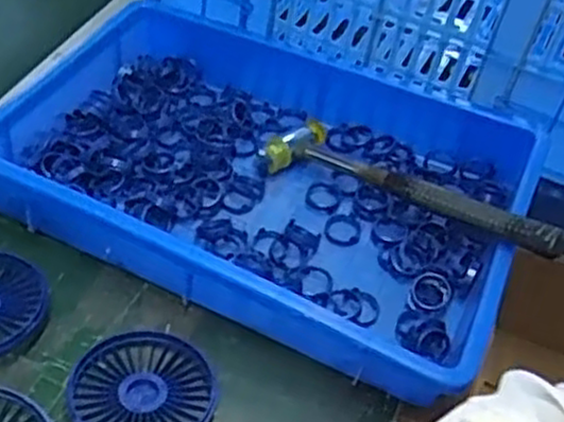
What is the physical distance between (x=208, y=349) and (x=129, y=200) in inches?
4.97

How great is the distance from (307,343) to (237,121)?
0.215 meters

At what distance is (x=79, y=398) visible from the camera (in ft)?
1.468

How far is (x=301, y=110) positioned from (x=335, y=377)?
24.9cm

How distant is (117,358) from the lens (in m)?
0.472

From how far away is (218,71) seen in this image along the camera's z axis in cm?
66.4

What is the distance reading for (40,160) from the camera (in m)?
0.557

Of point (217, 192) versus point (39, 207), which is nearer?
point (39, 207)

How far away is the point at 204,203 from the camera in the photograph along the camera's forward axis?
564 millimetres

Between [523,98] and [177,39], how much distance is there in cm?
29.0

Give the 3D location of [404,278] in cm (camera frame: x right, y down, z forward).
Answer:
(8.6, 4.8, 54.1)

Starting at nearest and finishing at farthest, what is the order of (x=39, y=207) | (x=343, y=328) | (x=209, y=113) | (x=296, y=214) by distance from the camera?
1. (x=343, y=328)
2. (x=39, y=207)
3. (x=296, y=214)
4. (x=209, y=113)

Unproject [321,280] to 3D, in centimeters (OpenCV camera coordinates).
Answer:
(2.7, 4.9, 53.3)

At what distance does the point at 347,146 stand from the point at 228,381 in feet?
0.762

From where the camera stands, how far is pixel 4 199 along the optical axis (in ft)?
1.740

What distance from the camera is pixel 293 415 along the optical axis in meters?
0.472

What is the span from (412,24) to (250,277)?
0.892 ft

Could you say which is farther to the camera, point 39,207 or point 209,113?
point 209,113

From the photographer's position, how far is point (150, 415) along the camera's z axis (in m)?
0.449

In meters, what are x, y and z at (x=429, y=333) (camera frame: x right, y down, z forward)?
(0.096, 0.080, 0.497)

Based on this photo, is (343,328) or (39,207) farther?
(39,207)

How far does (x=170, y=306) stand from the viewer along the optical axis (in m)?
0.513

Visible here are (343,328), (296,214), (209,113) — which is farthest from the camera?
(209,113)
